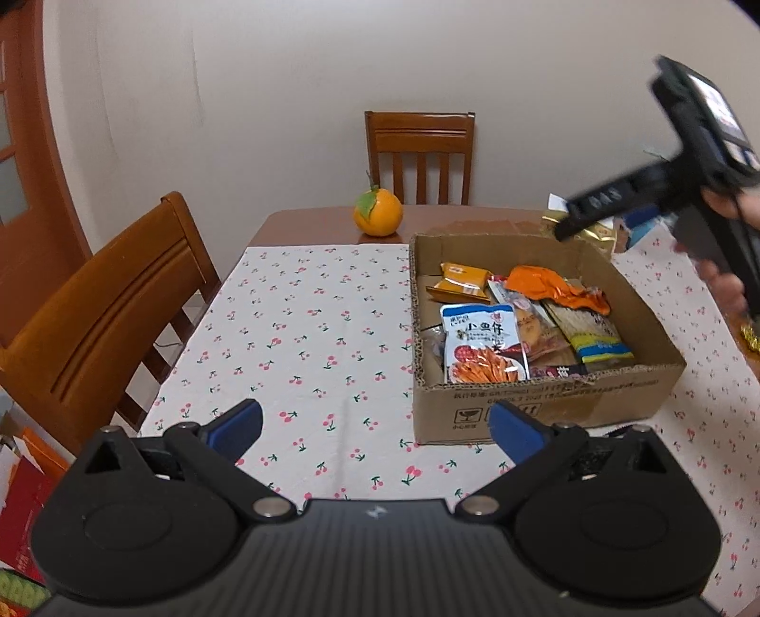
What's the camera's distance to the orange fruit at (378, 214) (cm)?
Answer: 53.7
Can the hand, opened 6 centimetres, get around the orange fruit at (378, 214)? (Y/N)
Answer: N.
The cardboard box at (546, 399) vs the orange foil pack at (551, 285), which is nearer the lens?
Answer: cardboard box
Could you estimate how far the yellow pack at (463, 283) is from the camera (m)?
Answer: 0.385
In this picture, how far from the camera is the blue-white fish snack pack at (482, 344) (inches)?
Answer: 12.3
